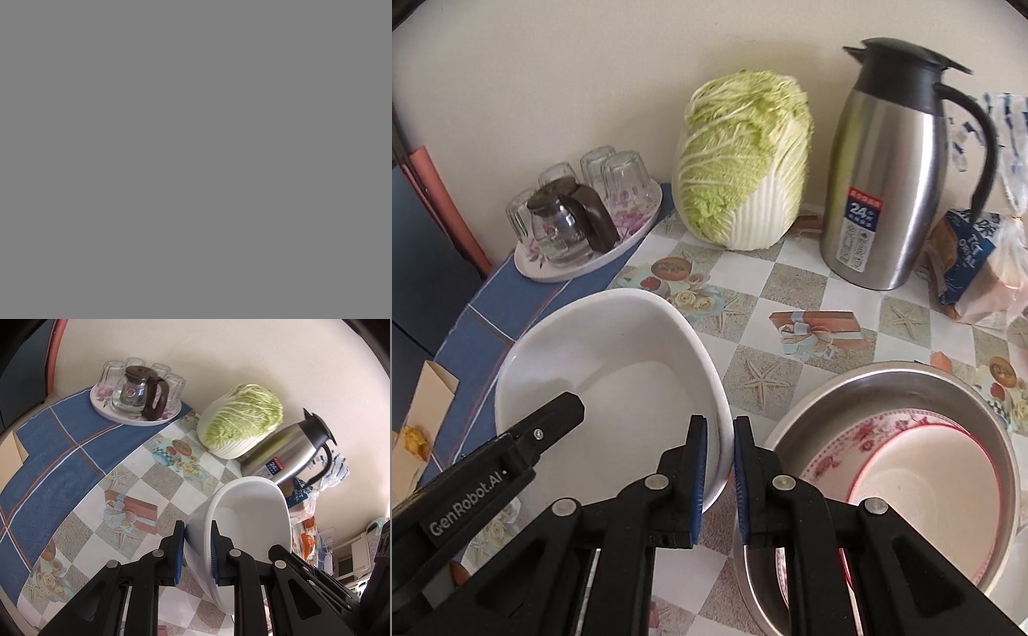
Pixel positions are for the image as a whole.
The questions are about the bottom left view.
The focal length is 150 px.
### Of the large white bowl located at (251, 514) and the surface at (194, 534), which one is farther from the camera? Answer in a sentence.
Measured from the camera, the farther of the surface at (194, 534) and the large white bowl located at (251, 514) is the large white bowl located at (251, 514).

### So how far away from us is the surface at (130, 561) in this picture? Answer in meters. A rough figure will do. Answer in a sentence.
The surface at (130, 561) sits 0.18 meters from the camera.

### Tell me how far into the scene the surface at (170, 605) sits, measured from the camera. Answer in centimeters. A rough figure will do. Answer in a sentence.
Relative to the camera, the surface at (170, 605) sits at a depth of 17 centimeters.

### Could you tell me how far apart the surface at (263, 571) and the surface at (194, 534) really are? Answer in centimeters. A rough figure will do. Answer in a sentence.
Between the surface at (263, 571) and the surface at (194, 534), the distance is 5 centimeters.

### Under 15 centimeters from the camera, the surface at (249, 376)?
no

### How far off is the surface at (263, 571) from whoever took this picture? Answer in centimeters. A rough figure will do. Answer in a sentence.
From the viewpoint of this photo, the surface at (263, 571) is 7 centimeters away.

